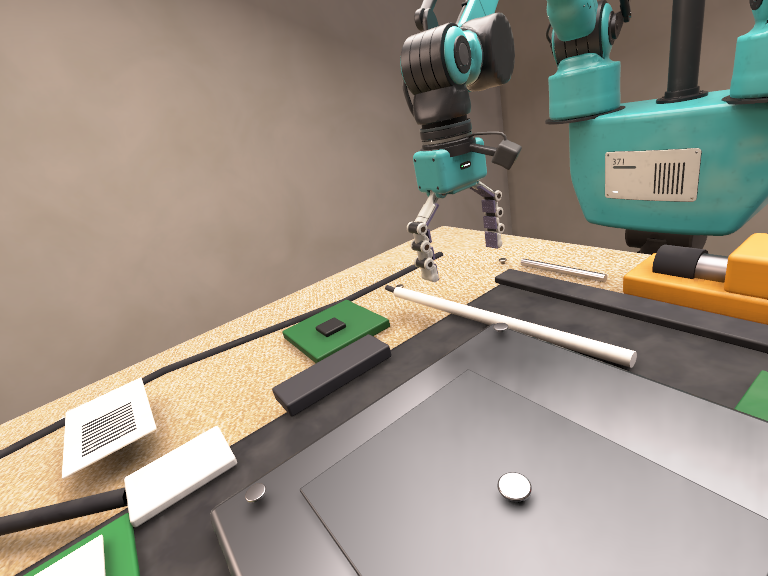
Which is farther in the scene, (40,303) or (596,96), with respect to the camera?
(40,303)

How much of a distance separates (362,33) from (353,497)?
7.182 feet

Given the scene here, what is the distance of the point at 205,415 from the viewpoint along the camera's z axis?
572mm

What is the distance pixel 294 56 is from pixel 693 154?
5.416ft

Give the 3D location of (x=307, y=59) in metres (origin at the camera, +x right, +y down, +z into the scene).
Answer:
(-0.350, -1.046, 1.872)

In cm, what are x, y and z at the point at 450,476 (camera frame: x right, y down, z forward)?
(5.3, 15.1, 32.7)

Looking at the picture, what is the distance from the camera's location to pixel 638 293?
0.60 m

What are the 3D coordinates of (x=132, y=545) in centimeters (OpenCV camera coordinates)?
(-21.6, 22.1, 35.1)

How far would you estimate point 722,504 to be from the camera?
0.27 m

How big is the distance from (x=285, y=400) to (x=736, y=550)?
0.40 meters

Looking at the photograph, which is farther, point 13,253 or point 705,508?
point 13,253

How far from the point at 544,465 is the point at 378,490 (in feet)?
0.43

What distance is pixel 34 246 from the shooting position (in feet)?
4.78

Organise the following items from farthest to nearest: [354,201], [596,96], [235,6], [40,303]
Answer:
[354,201], [235,6], [40,303], [596,96]

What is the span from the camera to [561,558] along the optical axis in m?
0.26

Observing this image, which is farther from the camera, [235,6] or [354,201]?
[354,201]

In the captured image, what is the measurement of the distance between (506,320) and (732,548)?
31.8cm

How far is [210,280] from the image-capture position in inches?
72.22

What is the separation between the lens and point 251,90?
5.781 feet

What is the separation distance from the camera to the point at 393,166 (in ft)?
7.46

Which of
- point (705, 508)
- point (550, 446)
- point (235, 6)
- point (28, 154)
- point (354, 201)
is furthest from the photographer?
point (354, 201)

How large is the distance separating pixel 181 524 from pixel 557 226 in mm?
2737

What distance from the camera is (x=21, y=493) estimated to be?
506 mm
